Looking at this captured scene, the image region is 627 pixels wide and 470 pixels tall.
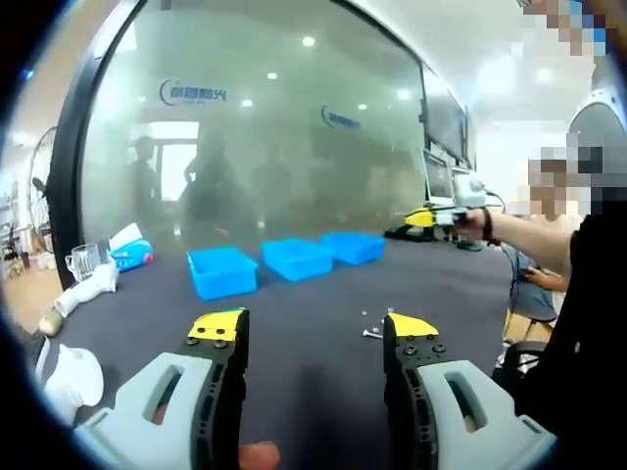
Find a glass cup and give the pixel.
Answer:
(83, 257)

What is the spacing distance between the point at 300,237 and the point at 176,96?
695 mm

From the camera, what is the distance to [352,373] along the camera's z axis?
170 mm

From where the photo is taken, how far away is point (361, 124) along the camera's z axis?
3.044 feet

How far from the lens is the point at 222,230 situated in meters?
0.625

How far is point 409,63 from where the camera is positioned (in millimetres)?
1172

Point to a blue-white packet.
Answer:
(128, 250)

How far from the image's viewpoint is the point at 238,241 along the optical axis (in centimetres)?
66.1

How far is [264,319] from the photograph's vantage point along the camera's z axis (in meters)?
0.269

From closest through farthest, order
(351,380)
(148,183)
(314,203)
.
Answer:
(351,380) < (148,183) < (314,203)

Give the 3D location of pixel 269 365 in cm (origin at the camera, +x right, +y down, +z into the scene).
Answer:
(-5.3, 14.5, 17.9)

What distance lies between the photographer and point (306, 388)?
15.1cm

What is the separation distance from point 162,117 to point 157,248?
406 millimetres

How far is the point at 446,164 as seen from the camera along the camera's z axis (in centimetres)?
99.1

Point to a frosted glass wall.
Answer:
[265, 147]

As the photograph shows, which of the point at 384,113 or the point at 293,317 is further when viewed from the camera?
the point at 384,113

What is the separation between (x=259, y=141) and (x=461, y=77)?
2.726 m

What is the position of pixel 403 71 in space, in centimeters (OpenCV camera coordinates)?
(60.9, -113.8, 111.9)

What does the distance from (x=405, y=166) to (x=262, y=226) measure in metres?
0.962

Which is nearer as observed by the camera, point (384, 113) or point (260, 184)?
point (260, 184)
